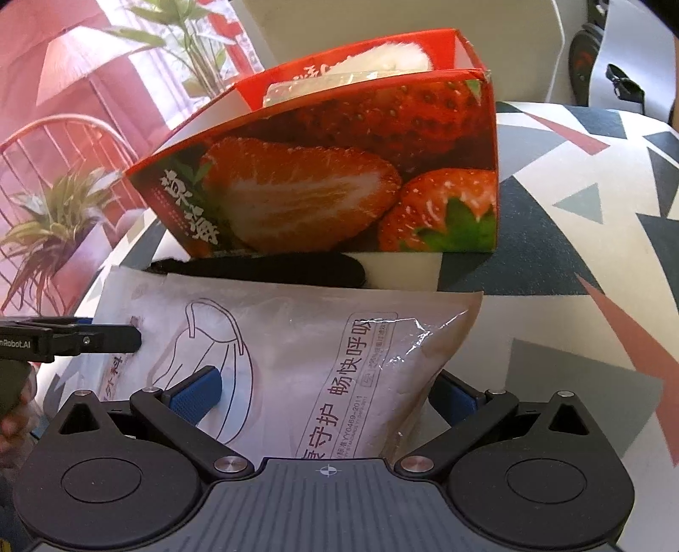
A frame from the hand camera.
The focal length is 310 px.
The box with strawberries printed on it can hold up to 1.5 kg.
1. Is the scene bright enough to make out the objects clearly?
Yes, the scene is well lit and the main objects are easy to make out.
2. Of the red box at column 339, row 178 and the point at column 272, row 79, which has the smaller depth?
the red box at column 339, row 178
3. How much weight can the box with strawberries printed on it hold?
Up to 1.5 kg
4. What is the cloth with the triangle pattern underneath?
The strawberry box and the mask packet
5. Please give distance of the worktop at column 594, row 238 from the red box at column 339, row 178.
around 7.8 in
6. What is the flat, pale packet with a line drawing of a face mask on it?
A face mask packet
